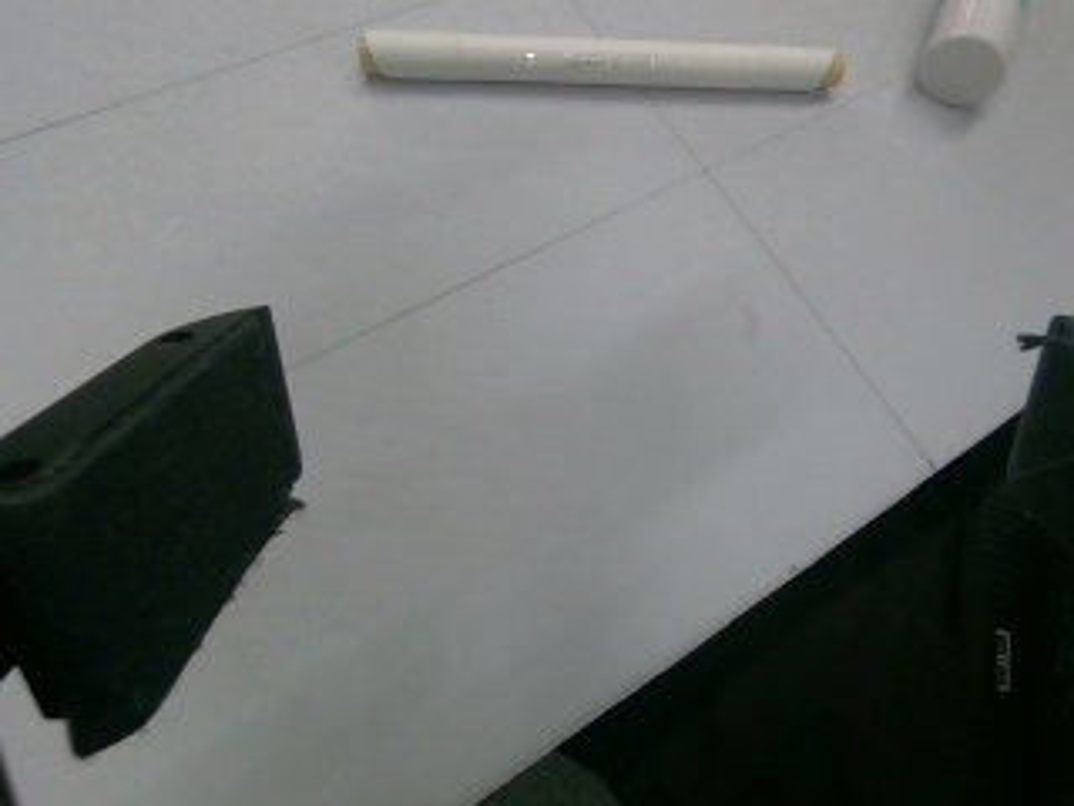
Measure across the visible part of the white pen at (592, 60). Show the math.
True size: about 14.6 cm
Endpoints: (360, 53), (843, 68)
Size in pixels = sqrt((843 - 360)^2 + (68 - 53)^2) = 483 px
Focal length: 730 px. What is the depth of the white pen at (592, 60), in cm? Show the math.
Depth = focal length * true size / size in pixels = 730 * 14.6 / 483 = 22.1 cm
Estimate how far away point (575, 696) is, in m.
0.159
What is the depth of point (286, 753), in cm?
14.6
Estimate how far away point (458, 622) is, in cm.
16.1
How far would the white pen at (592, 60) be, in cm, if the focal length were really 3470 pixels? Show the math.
Depth = focal length * true size / size in pixels = 3470 * 14.6 / 483 = 104.9 cm
